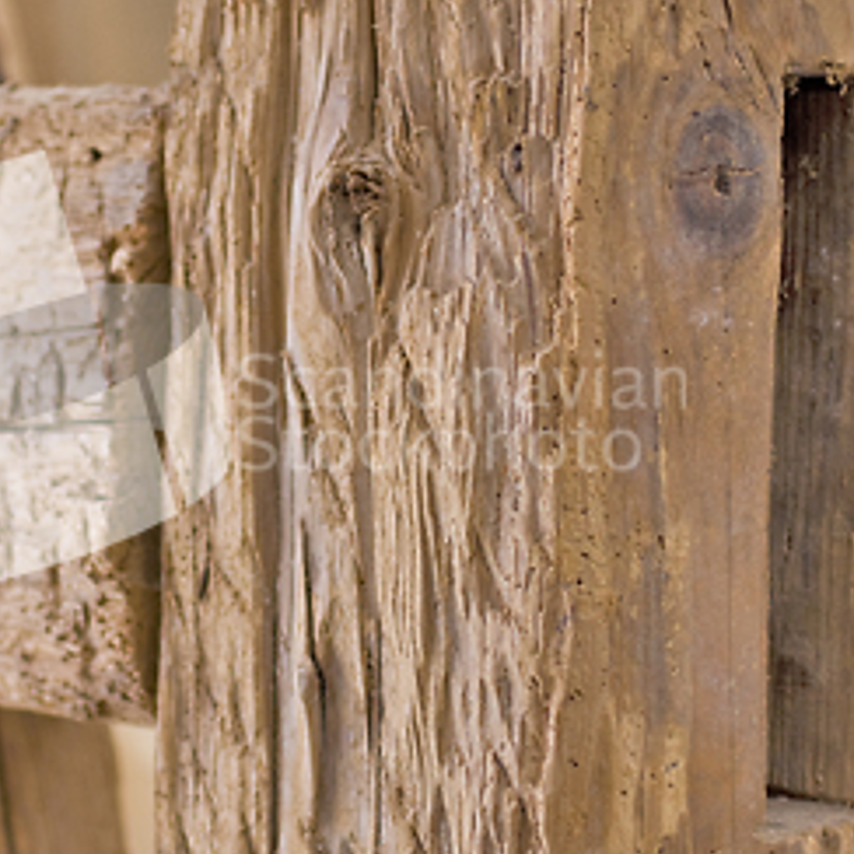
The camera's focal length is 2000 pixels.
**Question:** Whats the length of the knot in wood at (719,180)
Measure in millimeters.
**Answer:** approximately 29 millimeters

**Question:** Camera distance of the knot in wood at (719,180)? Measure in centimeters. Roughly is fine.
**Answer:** approximately 40 centimeters

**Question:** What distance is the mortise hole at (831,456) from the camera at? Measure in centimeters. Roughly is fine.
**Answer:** approximately 43 centimeters

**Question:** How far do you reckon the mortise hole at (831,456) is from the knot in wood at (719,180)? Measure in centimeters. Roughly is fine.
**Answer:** approximately 7 centimeters

